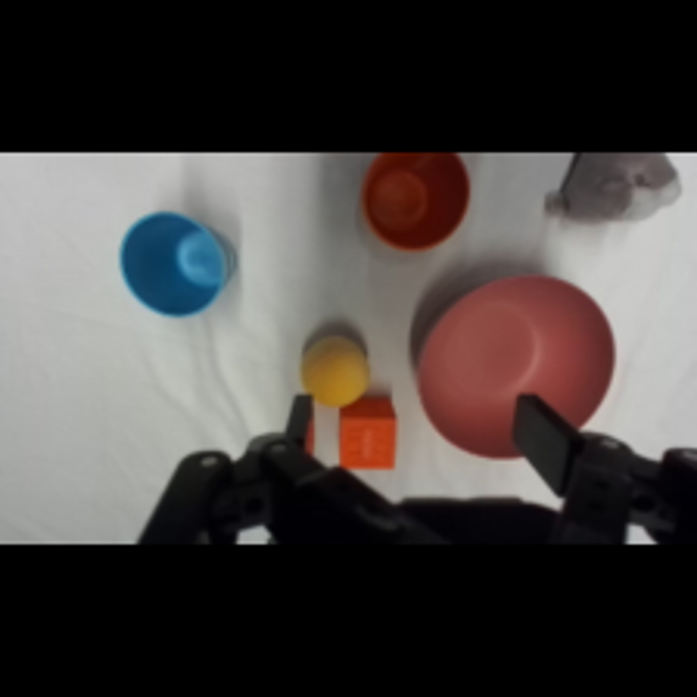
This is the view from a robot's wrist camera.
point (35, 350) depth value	39.1 cm
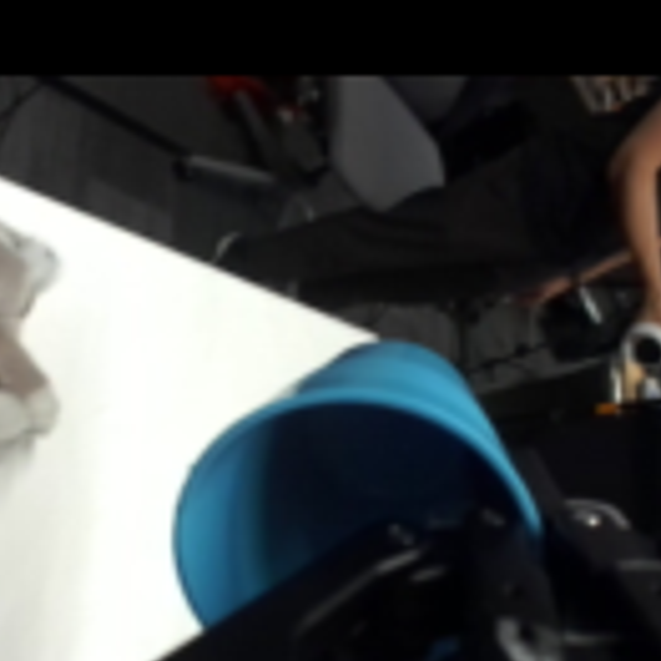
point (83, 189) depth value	125.1 cm
